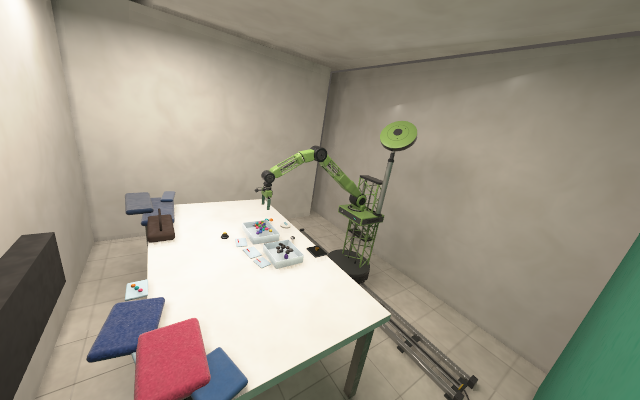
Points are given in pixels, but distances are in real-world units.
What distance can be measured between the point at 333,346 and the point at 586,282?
2.019 metres

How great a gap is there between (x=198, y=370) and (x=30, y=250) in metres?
0.855

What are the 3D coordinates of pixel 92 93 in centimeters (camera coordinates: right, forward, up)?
(-222.7, 226.3, 104.3)

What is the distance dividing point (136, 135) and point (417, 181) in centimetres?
324.0

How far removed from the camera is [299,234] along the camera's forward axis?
202.0 cm

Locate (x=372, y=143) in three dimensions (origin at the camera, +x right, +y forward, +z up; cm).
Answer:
(74.8, 329.4, 80.5)

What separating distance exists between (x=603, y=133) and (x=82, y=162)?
14.734 feet

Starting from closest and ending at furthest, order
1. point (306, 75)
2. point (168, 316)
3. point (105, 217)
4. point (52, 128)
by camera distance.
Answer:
point (168, 316)
point (52, 128)
point (105, 217)
point (306, 75)

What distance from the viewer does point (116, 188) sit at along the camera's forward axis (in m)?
2.619

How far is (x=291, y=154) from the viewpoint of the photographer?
3.712m

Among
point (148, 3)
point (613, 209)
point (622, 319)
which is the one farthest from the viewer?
point (148, 3)

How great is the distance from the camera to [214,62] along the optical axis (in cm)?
272.7

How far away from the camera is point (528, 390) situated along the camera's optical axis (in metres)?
1.768

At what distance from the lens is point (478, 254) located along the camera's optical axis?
2282 mm

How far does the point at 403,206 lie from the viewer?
9.658ft

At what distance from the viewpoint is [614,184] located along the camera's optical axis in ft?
5.177

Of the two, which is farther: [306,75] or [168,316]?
[306,75]

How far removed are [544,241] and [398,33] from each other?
2.136m

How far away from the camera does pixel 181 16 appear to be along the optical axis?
2.453 meters

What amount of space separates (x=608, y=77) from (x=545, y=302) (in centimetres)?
171.1

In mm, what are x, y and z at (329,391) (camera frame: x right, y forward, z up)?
(64, 1553, -1286)

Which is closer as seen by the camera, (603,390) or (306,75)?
(603,390)

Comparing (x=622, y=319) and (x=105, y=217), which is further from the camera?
(x=105, y=217)
